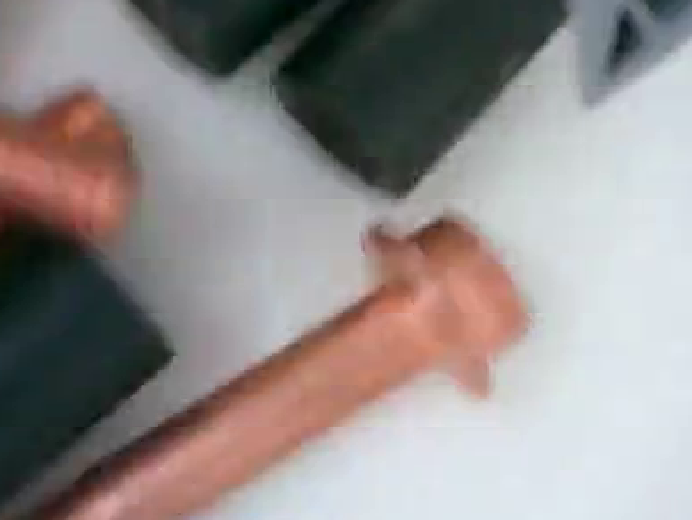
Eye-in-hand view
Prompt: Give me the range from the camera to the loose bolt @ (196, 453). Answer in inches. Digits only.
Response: 6.2

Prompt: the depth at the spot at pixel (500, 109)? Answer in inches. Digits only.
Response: 6.6

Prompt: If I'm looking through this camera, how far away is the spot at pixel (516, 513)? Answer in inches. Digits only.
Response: 6.9

